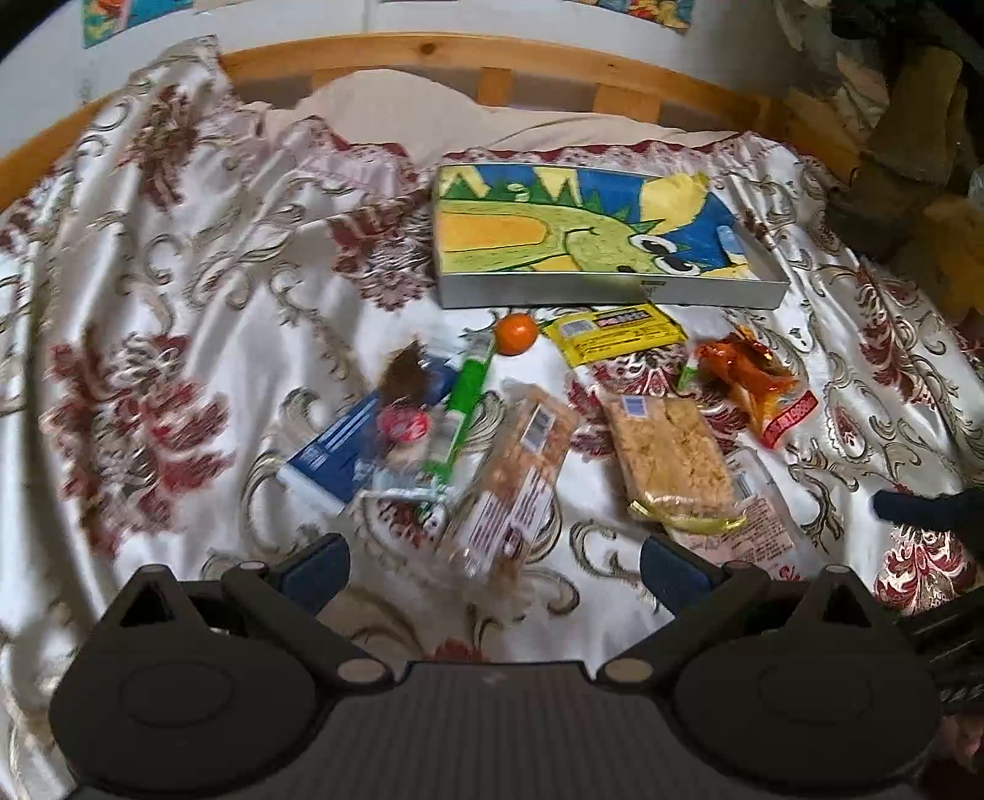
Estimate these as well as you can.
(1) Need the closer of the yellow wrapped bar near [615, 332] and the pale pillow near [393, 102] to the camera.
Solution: The yellow wrapped bar
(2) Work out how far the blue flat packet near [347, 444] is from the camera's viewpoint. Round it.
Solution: Roughly 25 centimeters
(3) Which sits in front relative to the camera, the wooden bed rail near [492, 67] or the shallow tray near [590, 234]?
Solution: The shallow tray
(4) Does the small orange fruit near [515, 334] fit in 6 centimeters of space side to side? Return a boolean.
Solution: True
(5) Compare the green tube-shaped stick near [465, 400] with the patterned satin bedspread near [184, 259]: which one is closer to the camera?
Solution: The green tube-shaped stick
